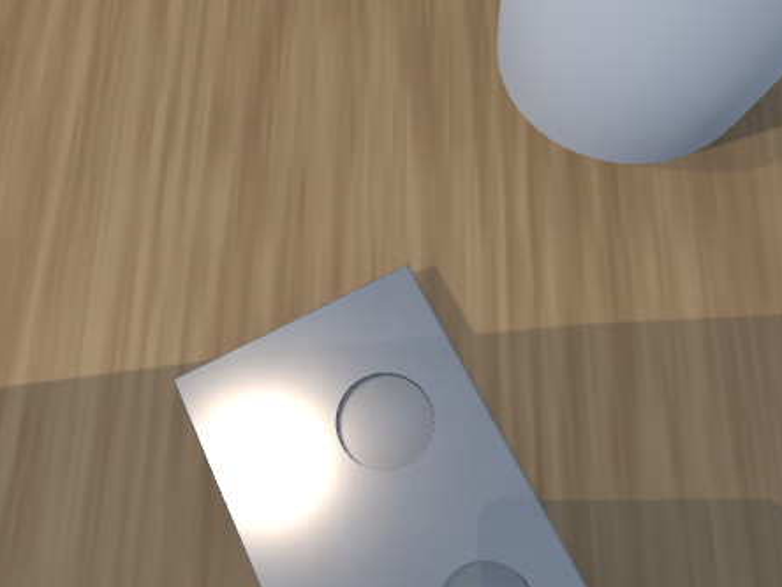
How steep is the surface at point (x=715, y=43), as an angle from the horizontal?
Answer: ~89 degrees
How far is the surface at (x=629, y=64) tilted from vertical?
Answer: ~2 degrees
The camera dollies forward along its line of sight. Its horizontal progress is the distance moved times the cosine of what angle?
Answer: ~71 degrees
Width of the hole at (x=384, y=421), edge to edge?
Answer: ~0.8 inches
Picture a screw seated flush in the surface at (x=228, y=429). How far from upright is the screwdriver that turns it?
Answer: ~0 degrees
